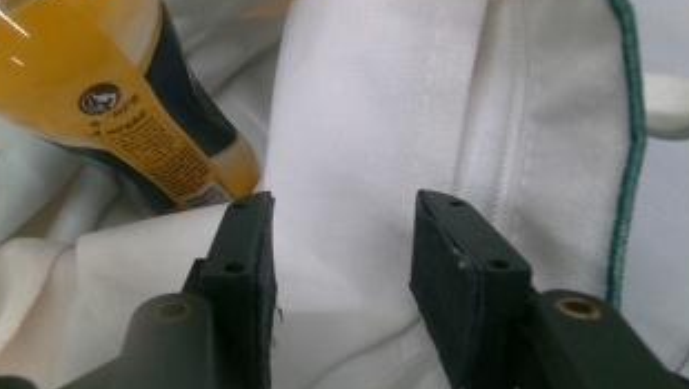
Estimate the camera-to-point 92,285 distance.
0.142 meters, roughly.

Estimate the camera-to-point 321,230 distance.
0.134 meters, roughly.

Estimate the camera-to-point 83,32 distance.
0.113 meters, roughly.

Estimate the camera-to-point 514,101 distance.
0.111 meters, roughly.

